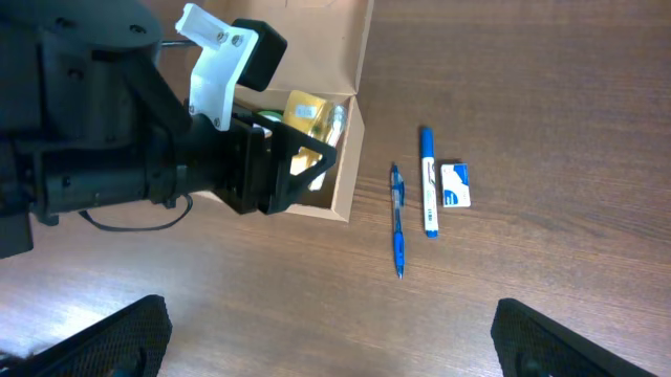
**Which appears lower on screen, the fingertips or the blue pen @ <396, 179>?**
In the picture, the fingertips appear lower than the blue pen @ <396, 179>.

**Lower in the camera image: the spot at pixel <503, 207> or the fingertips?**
In the camera image, the fingertips appear lower than the spot at pixel <503, 207>.

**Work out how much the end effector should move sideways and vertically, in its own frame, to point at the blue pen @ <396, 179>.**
It's 82 millimetres to the right and 104 millimetres down in the gripper's frame.

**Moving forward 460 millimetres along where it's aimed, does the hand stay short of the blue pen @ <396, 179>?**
No.

